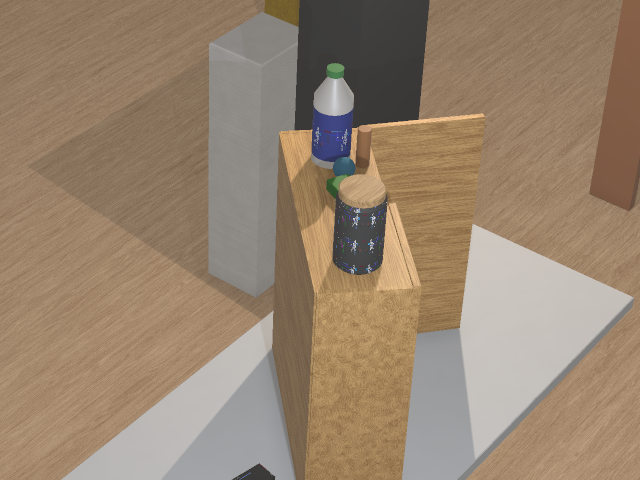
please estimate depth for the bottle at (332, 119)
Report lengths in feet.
about 9 feet

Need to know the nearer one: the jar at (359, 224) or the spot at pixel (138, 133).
the jar at (359, 224)

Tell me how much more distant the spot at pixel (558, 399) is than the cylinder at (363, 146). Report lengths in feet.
about 5 feet

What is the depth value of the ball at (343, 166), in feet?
about 9 feet

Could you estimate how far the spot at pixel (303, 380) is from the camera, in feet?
about 9 feet

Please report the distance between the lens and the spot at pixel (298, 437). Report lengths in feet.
about 10 feet

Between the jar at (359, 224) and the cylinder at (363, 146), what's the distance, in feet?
about 1 foot

